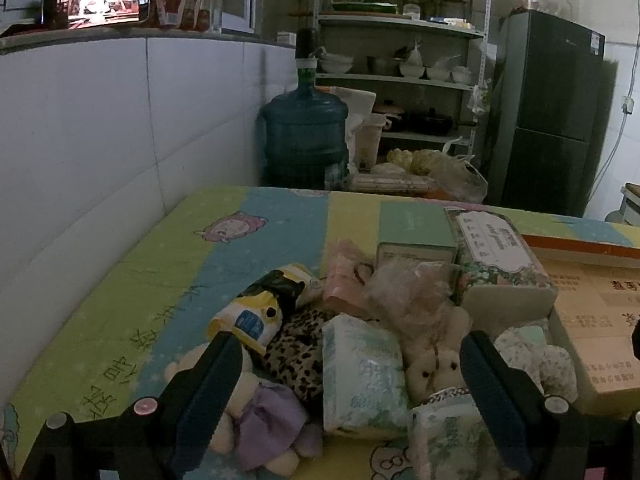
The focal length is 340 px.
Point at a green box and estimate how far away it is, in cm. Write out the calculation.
Location: (416, 230)
Opposite edges: (378, 232), (451, 230)
Size in pixels = √((451 − 378)² + (232 − 230)²) = 73 px
True size ≈ 6.3 cm
Distance from the camera = focal length × true size ÷ size in pixels = 340 × 6.3 ÷ 73 = 29.3 cm
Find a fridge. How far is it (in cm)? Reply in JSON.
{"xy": [543, 125], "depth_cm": 166.1}
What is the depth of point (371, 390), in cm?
17.9
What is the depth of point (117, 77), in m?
0.30
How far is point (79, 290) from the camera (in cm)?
27.7
